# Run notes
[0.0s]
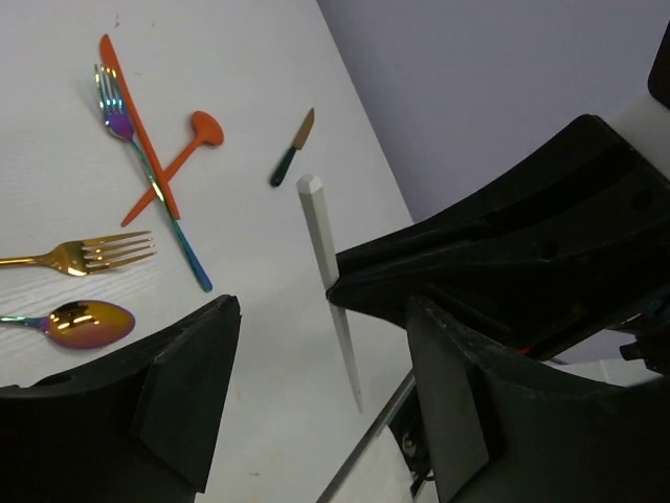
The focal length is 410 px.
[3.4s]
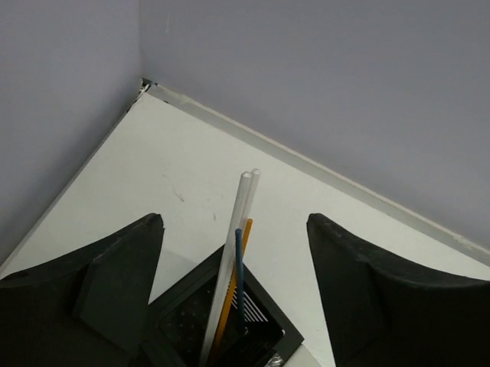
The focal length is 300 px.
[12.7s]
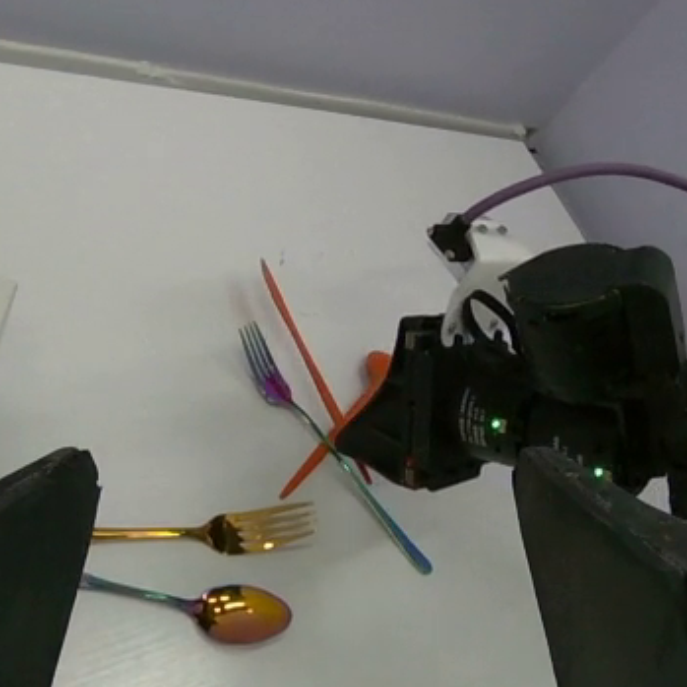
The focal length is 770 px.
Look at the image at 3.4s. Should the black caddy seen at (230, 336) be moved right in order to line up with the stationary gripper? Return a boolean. true
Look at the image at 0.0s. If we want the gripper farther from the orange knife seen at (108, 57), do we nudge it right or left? right
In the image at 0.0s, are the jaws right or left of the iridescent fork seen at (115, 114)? right
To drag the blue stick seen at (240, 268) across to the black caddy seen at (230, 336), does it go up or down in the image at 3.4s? down
